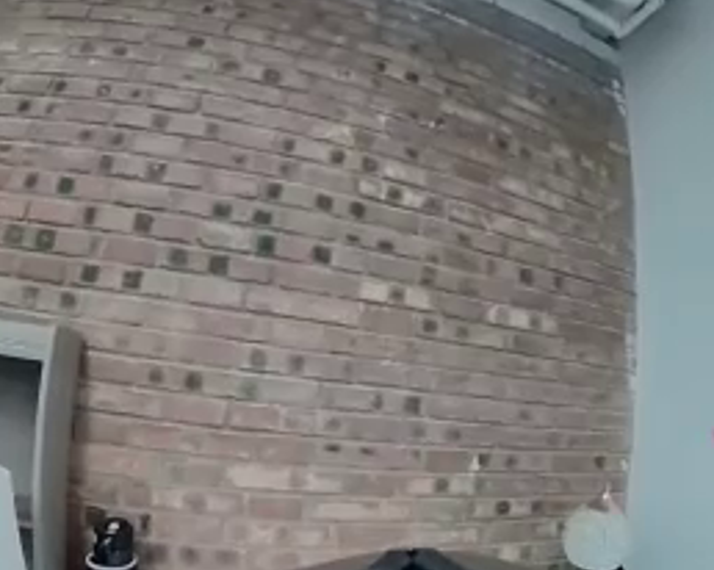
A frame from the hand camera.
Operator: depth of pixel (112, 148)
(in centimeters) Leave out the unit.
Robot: 81.3
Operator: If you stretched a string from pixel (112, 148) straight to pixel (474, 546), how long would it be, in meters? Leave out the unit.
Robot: 1.164
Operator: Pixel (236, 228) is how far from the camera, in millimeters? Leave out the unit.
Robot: 842
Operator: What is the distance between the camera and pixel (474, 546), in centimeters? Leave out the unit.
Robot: 80.4
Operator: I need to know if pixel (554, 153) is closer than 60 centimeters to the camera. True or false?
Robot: False
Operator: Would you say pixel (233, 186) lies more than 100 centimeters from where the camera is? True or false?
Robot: False
